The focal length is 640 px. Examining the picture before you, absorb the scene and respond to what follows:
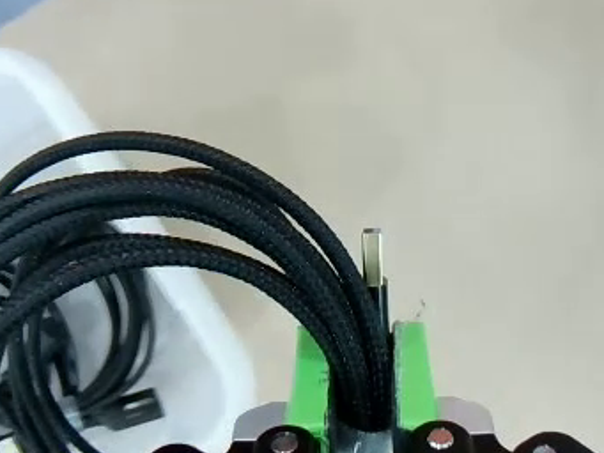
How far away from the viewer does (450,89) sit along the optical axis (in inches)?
14.26

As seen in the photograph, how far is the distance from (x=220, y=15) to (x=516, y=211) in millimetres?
210

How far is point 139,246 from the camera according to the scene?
14.0 centimetres

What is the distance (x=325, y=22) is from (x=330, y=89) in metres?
0.040

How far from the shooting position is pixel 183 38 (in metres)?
0.361

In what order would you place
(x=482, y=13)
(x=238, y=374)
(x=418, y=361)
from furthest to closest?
(x=482, y=13)
(x=238, y=374)
(x=418, y=361)

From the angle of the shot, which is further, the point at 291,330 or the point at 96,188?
the point at 291,330

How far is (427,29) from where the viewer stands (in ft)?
1.181

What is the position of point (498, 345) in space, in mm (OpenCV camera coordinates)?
(118, 73, 372)

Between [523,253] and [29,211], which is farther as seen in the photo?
[523,253]

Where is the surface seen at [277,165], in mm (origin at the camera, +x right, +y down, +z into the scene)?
(-14, -35, 366)

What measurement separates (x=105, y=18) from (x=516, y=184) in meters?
0.266

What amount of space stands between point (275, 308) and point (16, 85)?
7.48 inches

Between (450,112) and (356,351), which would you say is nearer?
(356,351)

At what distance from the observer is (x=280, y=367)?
14.70 inches

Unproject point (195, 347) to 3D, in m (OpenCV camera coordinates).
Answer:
(-0.062, 0.070, 0.365)

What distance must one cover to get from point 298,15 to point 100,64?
0.121 metres

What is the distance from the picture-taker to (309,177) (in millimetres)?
366

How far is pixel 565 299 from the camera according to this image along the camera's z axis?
37.0 cm

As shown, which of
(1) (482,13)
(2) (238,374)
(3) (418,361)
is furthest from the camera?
(1) (482,13)

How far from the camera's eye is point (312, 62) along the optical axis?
362 mm

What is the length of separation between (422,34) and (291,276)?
265 millimetres

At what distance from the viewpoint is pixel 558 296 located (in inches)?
14.58
